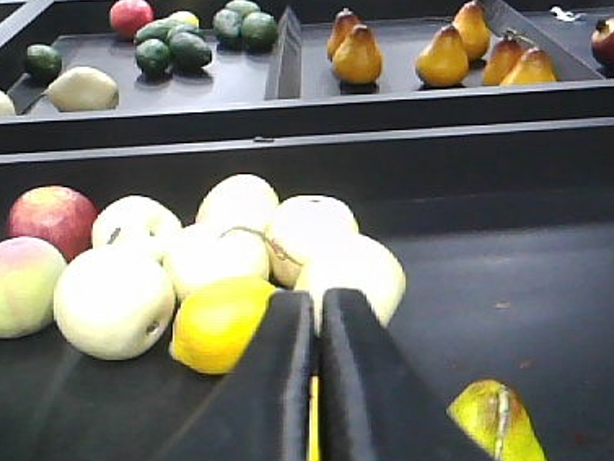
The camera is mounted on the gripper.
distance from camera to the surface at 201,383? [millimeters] 588 millimeters
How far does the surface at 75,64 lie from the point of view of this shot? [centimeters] 133.6 centimeters
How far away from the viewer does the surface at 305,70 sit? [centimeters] 127.8 centimeters
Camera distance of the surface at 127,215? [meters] 0.681 meters
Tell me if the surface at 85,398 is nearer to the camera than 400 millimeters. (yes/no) no
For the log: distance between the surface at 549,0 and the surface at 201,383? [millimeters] 1227 millimeters
